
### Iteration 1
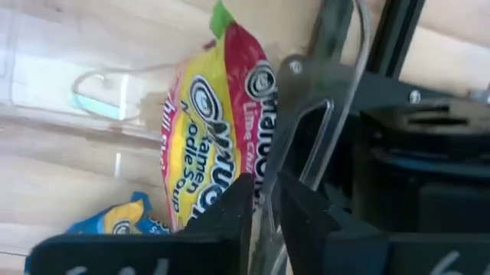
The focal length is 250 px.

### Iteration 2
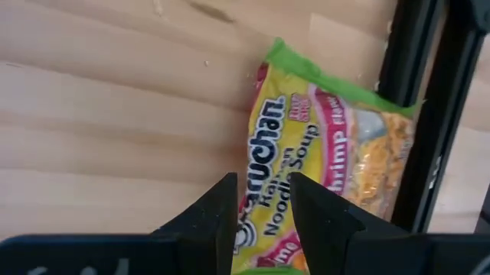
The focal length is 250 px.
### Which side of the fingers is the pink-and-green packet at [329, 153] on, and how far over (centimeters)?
I'd say 4.2cm right.

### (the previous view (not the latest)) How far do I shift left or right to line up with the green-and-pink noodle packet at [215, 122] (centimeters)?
2.5cm left to line up with the green-and-pink noodle packet at [215, 122].

